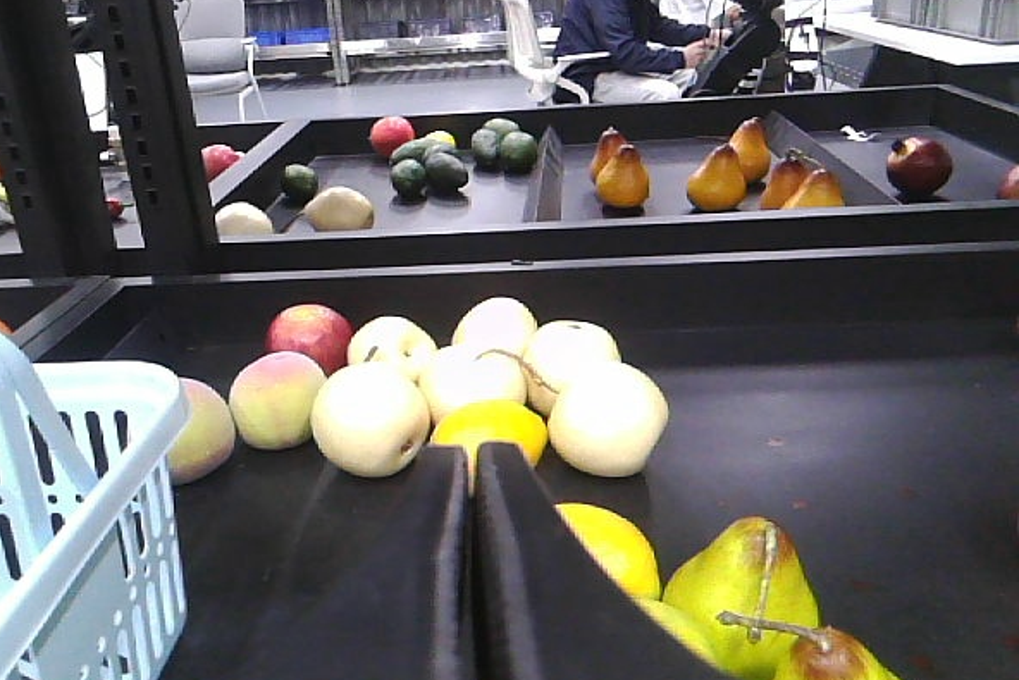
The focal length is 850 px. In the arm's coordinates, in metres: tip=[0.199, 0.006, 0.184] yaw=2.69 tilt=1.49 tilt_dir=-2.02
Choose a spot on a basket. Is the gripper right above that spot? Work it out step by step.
Basket: at (52, 591)
Spot straight below the gripper: below the image
Error right in the image ≈ -0.153 m
Error up in the image ≈ 0.145 m
Image right, in the arm's axes = (cos(yaw), sin(yaw)) = (cos(2.69), sin(2.69)) = (-0.900, 0.436)
Image up, in the arm's axes = (-sin(yaw), cos(yaw)) = (-0.436, -0.900)
Move = error right * image right + error up * image up = -0.153 * (-0.900, 0.436) + 0.145 * (-0.436, -0.900) = (0.074, -0.197) m
Goal = tip + move = (0.199, 0.006) + (0.074, -0.197) = (0.273, -0.191) m
Length of the move = sqrt(0.074^2 + (-0.197)^2) = 0.210 m
Lined up (within 0.02 m)? 0.210 >= 0.02, so no
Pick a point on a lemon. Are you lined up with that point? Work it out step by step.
Lemon: at (615, 543)
Spot straight below the gripper: below the image
Error right in the image ≈ 0.079 m
Error up in the image ≈ 0.254 m
Image right, in the arm's axes = (cos(yaw), sin(yaw)) = (cos(2.69), sin(2.69)) = (-0.900, 0.436)
Image up, in the arm's axes = (-sin(yaw), cos(yaw)) = (-0.436, -0.900)
Move = error right * image right + error up * image up = 0.079 * (-0.900, 0.436) + 0.254 * (-0.436, -0.900) = (-0.182, -0.194) m
Goal = tip + move = (0.199, 0.006) + (-0.182, -0.194) = (0.017, -0.188) m
Length of the move = sqrt((-0.182)^2 + (-0.194)^2) = 0.266 m
Lined up (within 0.02 m)? 0.266 >= 0.02, so no
